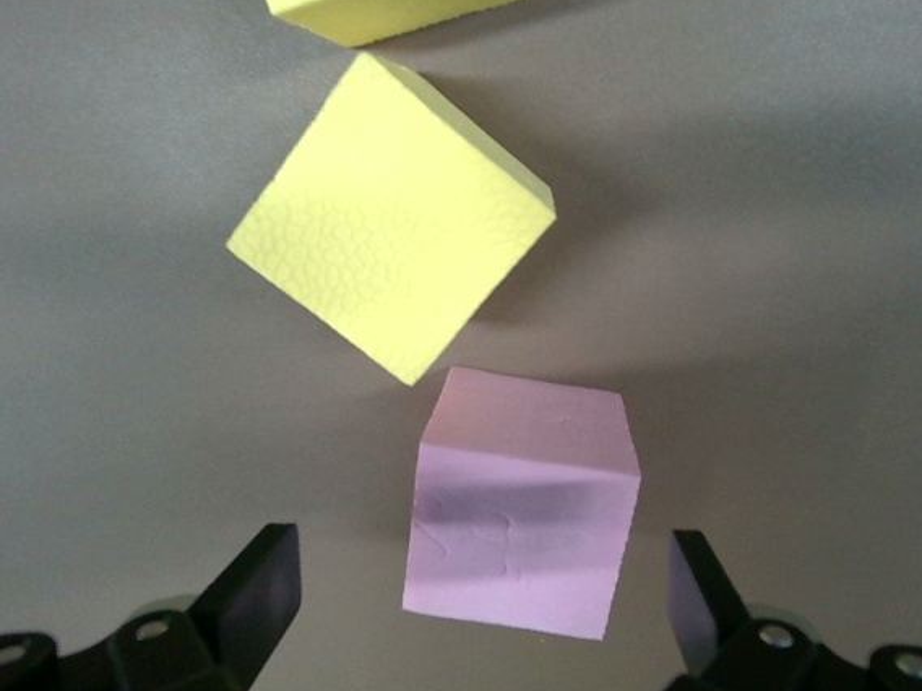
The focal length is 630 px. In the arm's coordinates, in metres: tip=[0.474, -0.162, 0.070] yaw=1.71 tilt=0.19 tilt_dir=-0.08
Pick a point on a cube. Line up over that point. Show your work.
Cube: at (528, 476)
Spot straight below the gripper: (491, 522)
Gap right in the image ≈ 0.011 m
Gap up in the image ≈ 0.015 m
Image right, in the arm's axes = (cos(yaw), sin(yaw)) = (cos(1.71), sin(1.71)) = (-0.139, 0.990)
Image up, in the arm's axes = (-sin(yaw), cos(yaw)) = (-0.990, -0.139)
Move = gap right × image right + gap up × image up = 0.011 × (-0.139, 0.990) + 0.015 × (-0.990, -0.139) = (-0.016, 0.009) m
Target = tip + move = (0.474, -0.162) + (-0.016, 0.009) = (0.458, -0.153) m
Length of the move = √((-0.016)² + 0.009²) = 0.018 m
Lined up to begin with (within 0.02 m)? 0.018 < 0.02, so yes
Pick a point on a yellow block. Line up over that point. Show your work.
Yellow block: at (398, 213)
Spot straight below the gripper: (491, 522)
Gap right in the image ≈ -0.019 m
Gap up in the image ≈ 0.089 m
Image right, in the arm's axes = (cos(yaw), sin(yaw)) = (cos(1.71), sin(1.71)) = (-0.139, 0.990)
Image up, in the arm's axes = (-sin(yaw), cos(yaw)) = (-0.990, -0.139)
Move = gap right × image right + gap up × image up = -0.019 × (-0.139, 0.990) + 0.089 × (-0.990, -0.139) = (-0.085, -0.031) m
Target = tip + move = (0.474, -0.162) + (-0.085, -0.031) = (0.389, -0.193) m
Length of the move = √((-0.085)² + (-0.031)²) = 0.090 m
Lined up to begin with (within 0.02 m)? 0.090 ≥ 0.02, so no
